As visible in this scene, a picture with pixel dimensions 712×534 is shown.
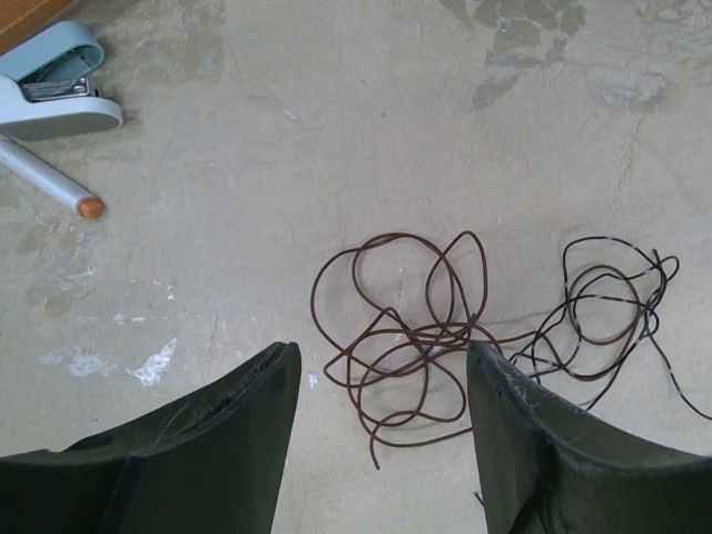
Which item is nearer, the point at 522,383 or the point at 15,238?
the point at 522,383

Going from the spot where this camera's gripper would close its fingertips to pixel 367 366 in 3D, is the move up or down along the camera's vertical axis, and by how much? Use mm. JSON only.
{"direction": "down", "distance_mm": 28}

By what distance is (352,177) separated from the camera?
0.276 m

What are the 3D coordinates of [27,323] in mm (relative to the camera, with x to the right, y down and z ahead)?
(-178, 31, 278)

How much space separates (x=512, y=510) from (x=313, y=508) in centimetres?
20.5

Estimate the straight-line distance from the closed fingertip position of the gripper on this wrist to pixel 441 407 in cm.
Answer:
13.3

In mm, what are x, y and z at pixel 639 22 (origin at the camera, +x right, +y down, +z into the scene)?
(173, -149, 274)

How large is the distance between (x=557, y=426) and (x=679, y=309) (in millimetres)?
240

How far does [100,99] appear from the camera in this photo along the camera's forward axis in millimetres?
261

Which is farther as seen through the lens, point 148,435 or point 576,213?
point 576,213

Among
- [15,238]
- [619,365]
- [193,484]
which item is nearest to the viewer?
[193,484]

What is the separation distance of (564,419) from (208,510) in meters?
0.063

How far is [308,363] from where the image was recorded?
269 mm

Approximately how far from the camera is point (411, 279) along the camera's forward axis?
27.0 centimetres

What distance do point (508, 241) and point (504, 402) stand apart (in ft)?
0.622

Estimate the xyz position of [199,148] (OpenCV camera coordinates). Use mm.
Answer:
(-87, -67, 281)

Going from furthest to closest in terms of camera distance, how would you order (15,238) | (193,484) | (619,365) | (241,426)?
(15,238) > (619,365) > (241,426) > (193,484)

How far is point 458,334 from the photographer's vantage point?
266 mm

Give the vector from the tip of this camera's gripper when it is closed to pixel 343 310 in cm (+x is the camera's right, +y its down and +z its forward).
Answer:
(-1.5, -0.2, 12.3)

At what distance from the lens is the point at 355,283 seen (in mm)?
268

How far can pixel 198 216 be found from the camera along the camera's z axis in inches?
10.94

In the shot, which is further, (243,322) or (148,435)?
(243,322)

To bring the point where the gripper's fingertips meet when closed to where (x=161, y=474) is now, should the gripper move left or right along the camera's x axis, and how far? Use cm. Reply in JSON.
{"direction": "left", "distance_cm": 3.4}

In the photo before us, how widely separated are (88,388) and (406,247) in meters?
0.190

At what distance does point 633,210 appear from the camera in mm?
266

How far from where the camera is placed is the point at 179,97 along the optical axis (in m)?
0.283
